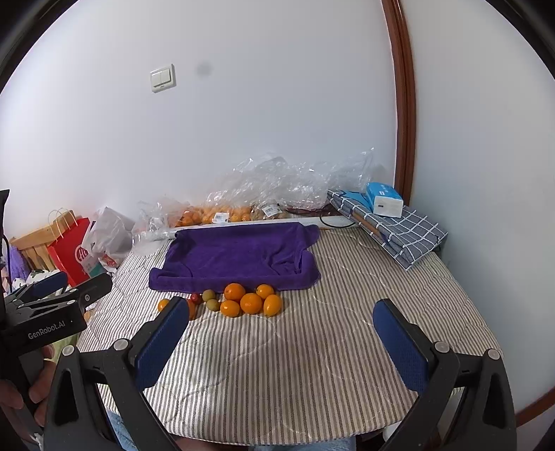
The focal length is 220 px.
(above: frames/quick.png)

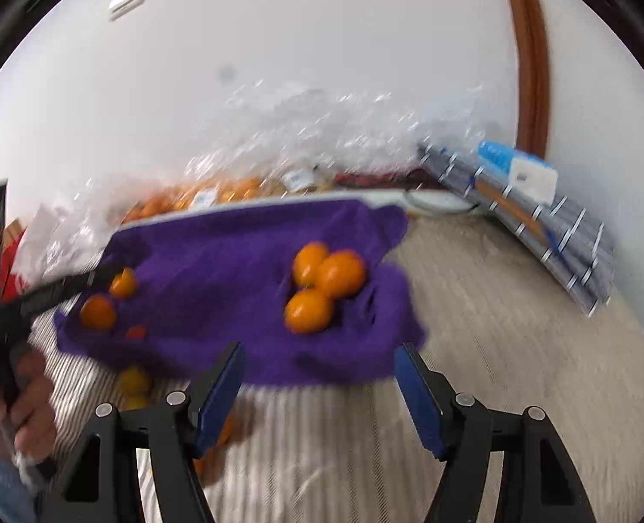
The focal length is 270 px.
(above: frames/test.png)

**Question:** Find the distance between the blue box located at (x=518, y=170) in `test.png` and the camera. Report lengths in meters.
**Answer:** 0.270 metres

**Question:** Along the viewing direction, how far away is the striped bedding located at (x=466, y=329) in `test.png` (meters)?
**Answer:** 0.186 metres

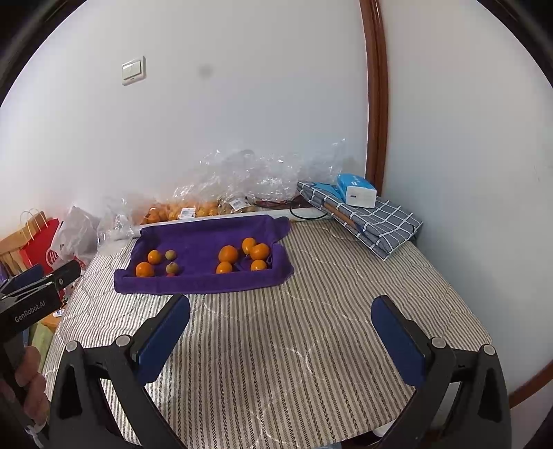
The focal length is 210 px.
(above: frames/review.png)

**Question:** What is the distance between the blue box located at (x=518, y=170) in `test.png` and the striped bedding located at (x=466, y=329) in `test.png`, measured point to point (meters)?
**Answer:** 0.247 metres

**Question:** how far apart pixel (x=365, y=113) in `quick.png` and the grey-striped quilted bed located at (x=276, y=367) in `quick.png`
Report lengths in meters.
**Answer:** 0.741 metres

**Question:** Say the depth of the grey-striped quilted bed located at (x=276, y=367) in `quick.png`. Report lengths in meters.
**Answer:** 0.278 metres

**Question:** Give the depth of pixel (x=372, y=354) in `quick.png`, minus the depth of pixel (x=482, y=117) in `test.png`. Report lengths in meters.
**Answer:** -0.120 metres

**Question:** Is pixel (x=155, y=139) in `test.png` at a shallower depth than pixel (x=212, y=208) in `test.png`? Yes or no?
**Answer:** no

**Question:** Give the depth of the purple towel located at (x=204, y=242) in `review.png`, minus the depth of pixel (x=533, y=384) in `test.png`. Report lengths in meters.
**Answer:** 0.361 metres

